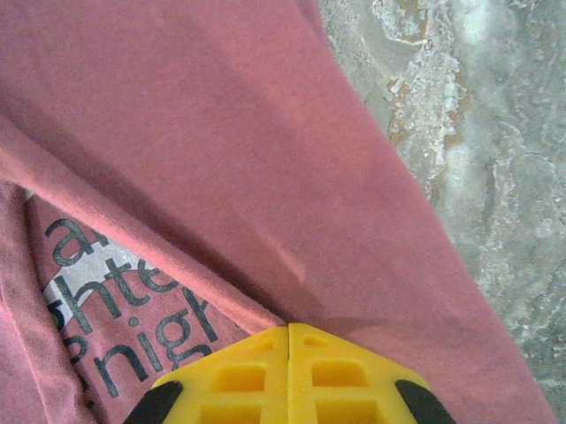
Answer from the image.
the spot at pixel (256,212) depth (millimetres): 103
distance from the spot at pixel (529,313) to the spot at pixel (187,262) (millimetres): 111
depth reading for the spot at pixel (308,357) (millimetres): 72
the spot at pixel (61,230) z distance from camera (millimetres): 102
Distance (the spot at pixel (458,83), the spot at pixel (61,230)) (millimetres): 132
